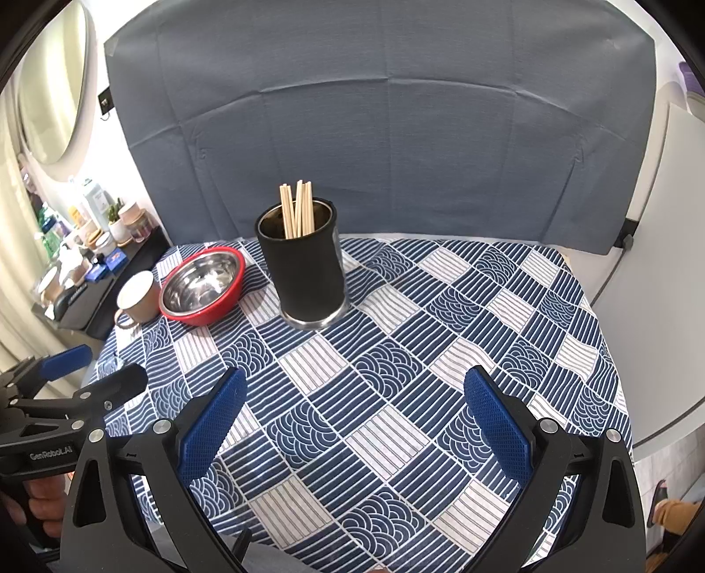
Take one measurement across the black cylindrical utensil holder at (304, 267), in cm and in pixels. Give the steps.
Actual span ≈ 9.8 cm
Edges: (269, 272), (341, 258)
Span in the image = sqrt((341 - 269)^2 + (272 - 258)^2) = 73 px
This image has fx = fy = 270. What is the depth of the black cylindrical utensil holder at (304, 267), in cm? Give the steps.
Distance from the camera = focal length * actual span / span in the image = 270 * 9.8 / 73 = 36.2 cm
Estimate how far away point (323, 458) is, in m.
0.277
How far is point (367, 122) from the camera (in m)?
0.376
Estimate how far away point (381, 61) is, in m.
0.295
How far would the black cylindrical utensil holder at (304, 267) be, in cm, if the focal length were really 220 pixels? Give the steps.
Distance from the camera = focal length * actual span / span in the image = 220 * 9.8 / 73 = 29.5 cm
